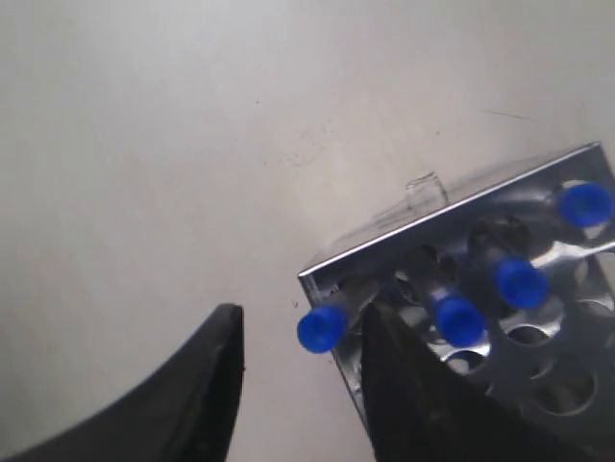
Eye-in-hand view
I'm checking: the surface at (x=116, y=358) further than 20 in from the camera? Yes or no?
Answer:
No.
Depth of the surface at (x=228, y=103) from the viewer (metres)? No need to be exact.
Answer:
Approx. 0.26 m.
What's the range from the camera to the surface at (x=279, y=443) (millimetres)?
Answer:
Approx. 258 mm.
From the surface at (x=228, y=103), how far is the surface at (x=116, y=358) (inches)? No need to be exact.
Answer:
Approx. 6 in.
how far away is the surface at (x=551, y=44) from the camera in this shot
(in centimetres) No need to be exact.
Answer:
Approx. 24 cm.
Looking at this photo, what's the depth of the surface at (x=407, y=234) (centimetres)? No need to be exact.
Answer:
Approx. 16 cm.
